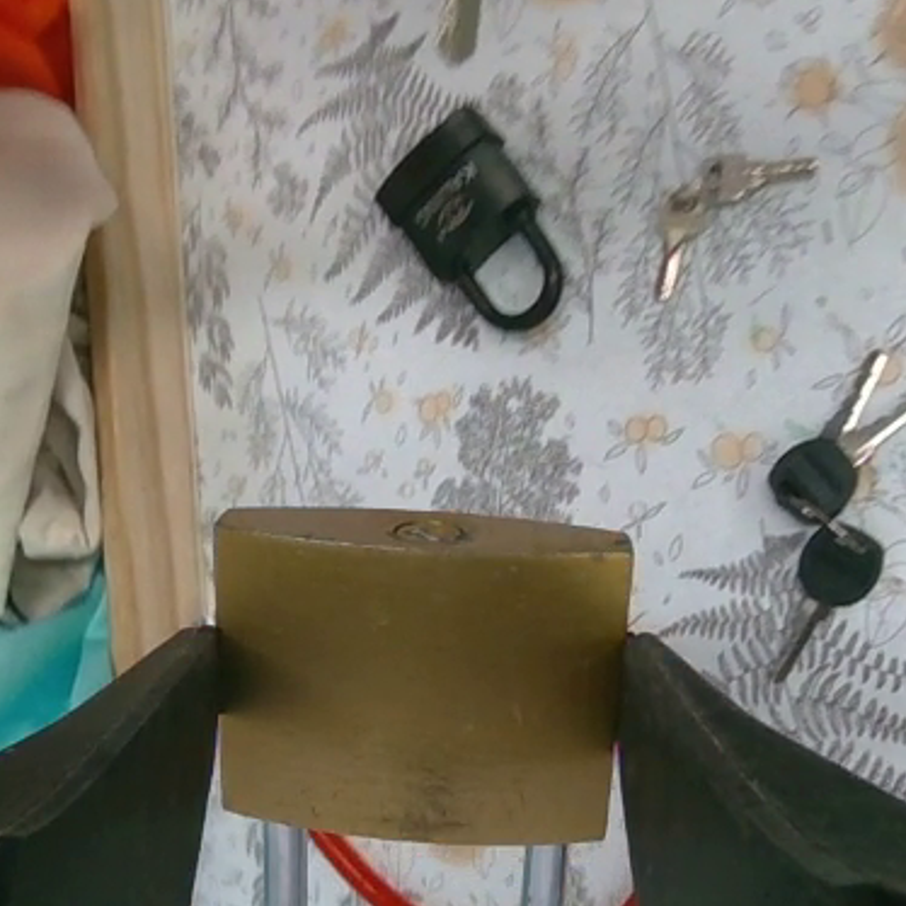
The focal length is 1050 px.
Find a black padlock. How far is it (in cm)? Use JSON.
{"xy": [456, 199], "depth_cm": 41.7}
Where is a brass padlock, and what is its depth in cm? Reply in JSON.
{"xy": [420, 628], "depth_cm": 13.7}
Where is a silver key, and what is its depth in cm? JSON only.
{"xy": [471, 35], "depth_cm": 43.9}
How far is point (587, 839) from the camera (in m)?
0.149
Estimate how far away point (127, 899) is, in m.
0.099
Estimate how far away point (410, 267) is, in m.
0.459
